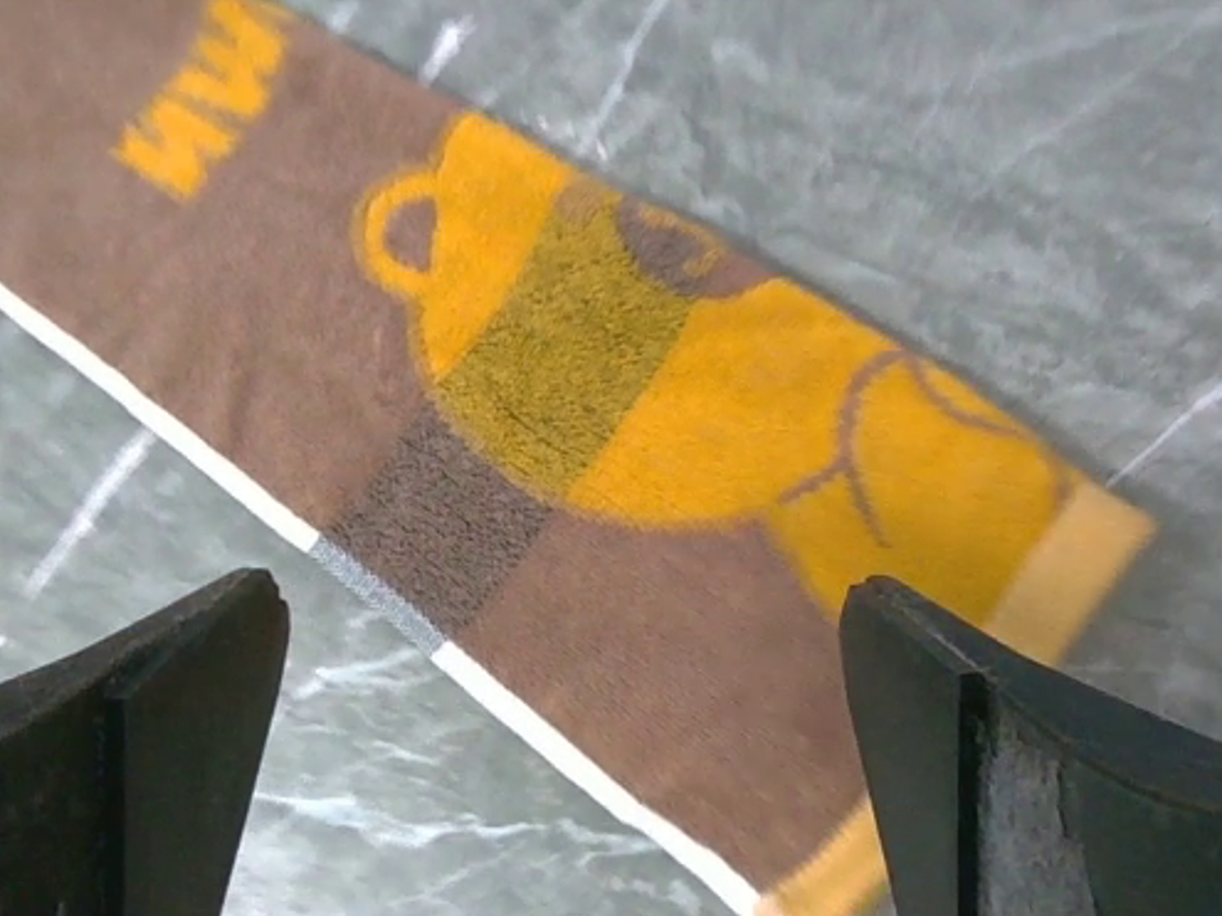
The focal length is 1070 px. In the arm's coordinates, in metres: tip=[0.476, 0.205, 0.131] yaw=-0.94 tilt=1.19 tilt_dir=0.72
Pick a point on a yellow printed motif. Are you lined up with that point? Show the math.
Yellow printed motif: at (648, 371)
Going straight down, the gripper lands at: (689, 687)
Offset right in the image ≈ -0.008 m
Offset up in the image ≈ 0.080 m
Image right, in the arm's axes = (cos(yaw), sin(yaw)) = (cos(-0.94), sin(-0.94)) = (0.590, -0.808)
Image up, in the arm's axes = (-sin(yaw), cos(yaw)) = (0.808, 0.590)
Move = offset right × image right + offset up × image up = -0.008 × (0.590, -0.808) + 0.080 × (0.808, 0.590) = (0.060, 0.054) m
Target = tip + move = (0.476, 0.205) + (0.060, 0.054) = (0.536, 0.259) m
Length of the move = √(0.060² + 0.054²) = 0.081 m
Lined up (within 0.02 m)? 0.081 ≥ 0.02, so no
